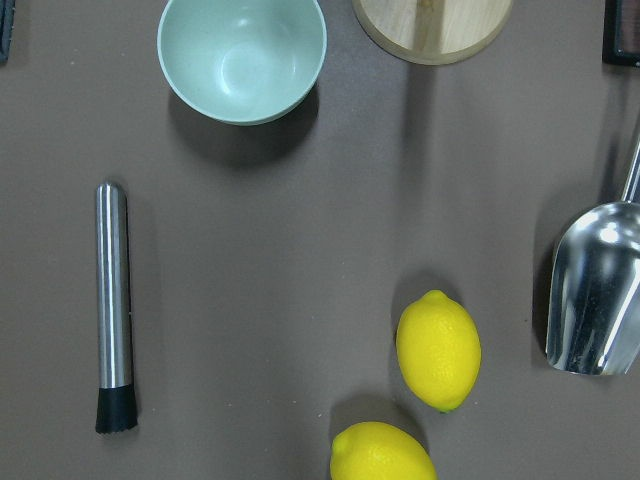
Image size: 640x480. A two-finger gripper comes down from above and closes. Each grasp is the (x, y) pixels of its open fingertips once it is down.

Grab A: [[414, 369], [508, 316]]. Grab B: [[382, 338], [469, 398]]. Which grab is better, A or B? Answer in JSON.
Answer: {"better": "B", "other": "finger_hits_object"}

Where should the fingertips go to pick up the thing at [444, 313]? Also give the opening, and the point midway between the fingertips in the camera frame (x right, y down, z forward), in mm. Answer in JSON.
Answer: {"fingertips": [[405, 397], [462, 299]], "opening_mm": 90, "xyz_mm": [90, 88, 369]}

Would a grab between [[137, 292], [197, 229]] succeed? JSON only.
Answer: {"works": false, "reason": "misses"}

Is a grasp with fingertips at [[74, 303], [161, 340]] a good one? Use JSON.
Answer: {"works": true}

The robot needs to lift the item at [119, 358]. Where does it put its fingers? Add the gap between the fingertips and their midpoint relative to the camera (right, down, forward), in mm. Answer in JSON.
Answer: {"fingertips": [[91, 304], [144, 301]], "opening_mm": 46, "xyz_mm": [-176, 56, 399]}

